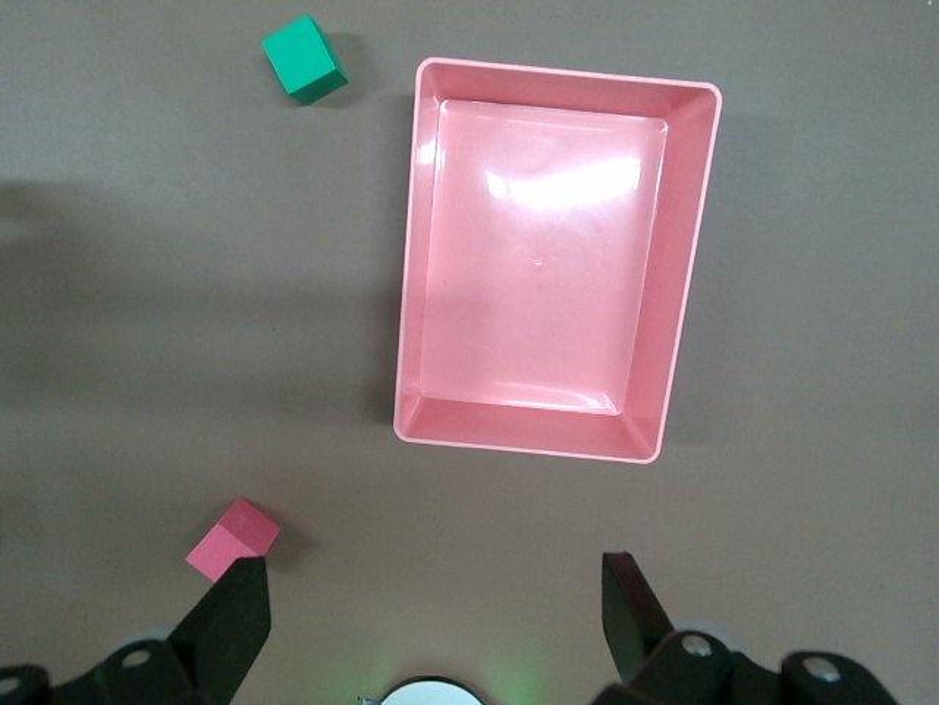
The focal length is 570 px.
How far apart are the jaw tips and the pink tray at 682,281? 15.5 inches
